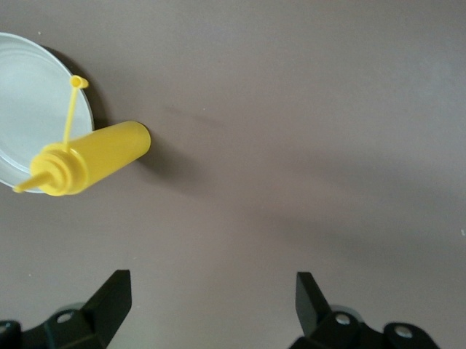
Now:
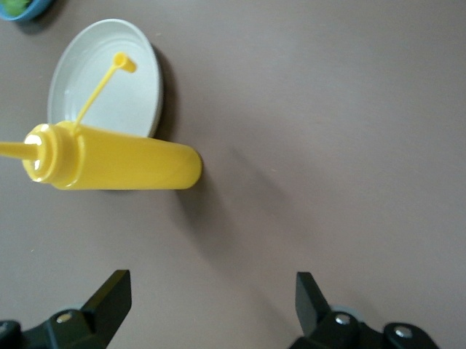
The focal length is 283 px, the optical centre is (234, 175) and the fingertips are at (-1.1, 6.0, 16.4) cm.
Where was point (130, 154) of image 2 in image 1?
[105, 146]
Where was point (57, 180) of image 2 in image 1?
[75, 188]
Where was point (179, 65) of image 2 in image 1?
[81, 56]
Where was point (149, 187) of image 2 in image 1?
[123, 165]
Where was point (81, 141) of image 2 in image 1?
[75, 152]
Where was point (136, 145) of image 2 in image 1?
[104, 137]
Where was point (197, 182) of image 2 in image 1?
[151, 145]
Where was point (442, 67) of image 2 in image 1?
out of view
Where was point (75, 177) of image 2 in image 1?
[85, 180]
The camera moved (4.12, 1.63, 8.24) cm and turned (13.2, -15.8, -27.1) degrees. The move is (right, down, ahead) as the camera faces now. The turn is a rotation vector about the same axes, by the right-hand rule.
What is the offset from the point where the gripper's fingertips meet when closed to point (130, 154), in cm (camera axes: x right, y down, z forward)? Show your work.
In image 1: (105, 146)
Lens distortion: small
Corrected for the turn = (105, 146) rotated by (-13.2, 15.8, 27.1) degrees = (199, 176)
Shift in x = 199 − 130 = 69 px
Pixels from centre = 199 − 234 = -35 px
Depth = (focal length × move right − pixels from centre × move ahead) ÷ shift = (283 × 4.12 − (-35) × 8.24) ÷ 69 = (1165.96 − (-288.4)) ÷ 69 = 1454.36 ÷ 69 = 21.1 cm
Right of the camera = (x − centre x) × depth ÷ focal length = (130 − 234) × 21.1 ÷ 283 = -7.8 cm
Down from the camera = (y − centre y) × depth ÷ focal length = (154 − 175) × 21.1 ÷ 283 = -1.6 cm
From the fingertips = (right, down, depth) − fingertips = (-7.8, -1.6, 21.1) − (-1.1, 6.0, 16.4) = (-6.7, -7.6, 4.7) cm
Between the fingers? no
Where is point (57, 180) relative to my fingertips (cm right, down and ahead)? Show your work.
In image 1: (75, 188)
Lens distortion: small
Corrected for the turn = (75, 188) rotated by (-13.2, 15.8, 27.1) degrees = (159, 197)
Shift in x = 159 − 57 = 102 px
Pixels from centre = 159 − 234 = -75 px
Depth = (focal length × move right − pixels from centre × move ahead) ÷ shift = (283 × 4.12 − (-75) × 8.24) ÷ 102 = (1165.96 − (-618)) ÷ 102 = 1783.96 ÷ 102 = 17.5 cm
Right of the camera ≈ -11.1 cm
Down from the camera ≈ 0.3 cm
From the fingertips = (right, down, depth) − fingertips = (-11.1, 0.3, 17.5) − (-1.1, 6.0, 16.4) = (-10.0, -5.7, 1.1) cm
Between the fingers? no
